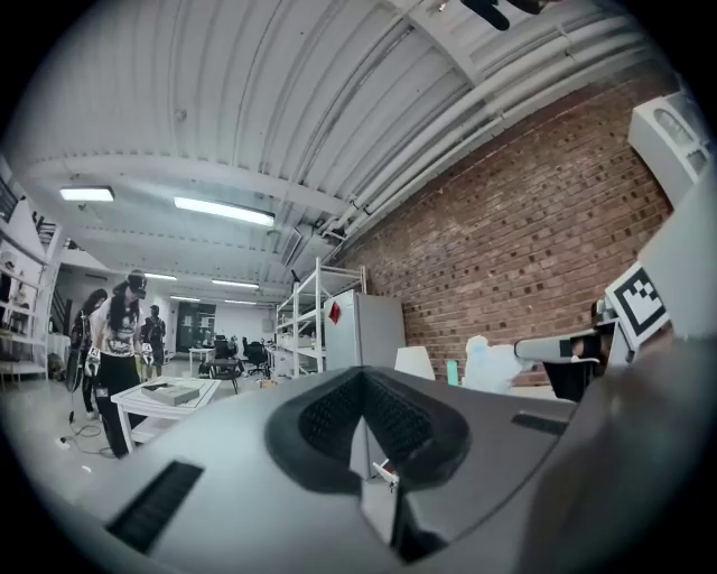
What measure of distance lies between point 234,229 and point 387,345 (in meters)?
2.951

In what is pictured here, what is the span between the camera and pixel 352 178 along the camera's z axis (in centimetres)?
183.8

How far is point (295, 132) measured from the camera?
1.207 metres

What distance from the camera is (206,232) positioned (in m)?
2.300

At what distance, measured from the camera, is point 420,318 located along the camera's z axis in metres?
1.417

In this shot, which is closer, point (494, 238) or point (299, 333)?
point (494, 238)

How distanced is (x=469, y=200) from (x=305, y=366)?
9.241 ft

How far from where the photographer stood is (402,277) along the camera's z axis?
165.6 cm

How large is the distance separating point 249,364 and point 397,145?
6.275 m

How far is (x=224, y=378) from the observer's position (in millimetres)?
2916

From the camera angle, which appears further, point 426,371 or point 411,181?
point 411,181

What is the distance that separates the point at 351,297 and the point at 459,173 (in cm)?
143.5

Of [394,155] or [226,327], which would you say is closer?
[394,155]

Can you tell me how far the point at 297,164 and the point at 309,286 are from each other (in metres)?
1.467

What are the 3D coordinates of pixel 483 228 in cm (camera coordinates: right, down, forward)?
(90.7, -41.9, 103.6)

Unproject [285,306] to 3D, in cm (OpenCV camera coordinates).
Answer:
(-166.9, 48.0, 360.3)

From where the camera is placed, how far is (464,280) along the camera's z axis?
3.725 feet

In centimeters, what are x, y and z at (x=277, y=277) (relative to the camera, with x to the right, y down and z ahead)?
(-218.5, -21.1, 423.6)

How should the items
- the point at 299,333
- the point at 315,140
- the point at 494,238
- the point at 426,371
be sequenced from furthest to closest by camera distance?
the point at 299,333, the point at 315,140, the point at 494,238, the point at 426,371

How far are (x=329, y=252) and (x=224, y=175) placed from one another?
1.858 meters

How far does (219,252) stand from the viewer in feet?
9.327

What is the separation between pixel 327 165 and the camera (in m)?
1.616

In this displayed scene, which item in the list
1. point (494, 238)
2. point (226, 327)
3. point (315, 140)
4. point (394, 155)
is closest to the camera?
point (494, 238)
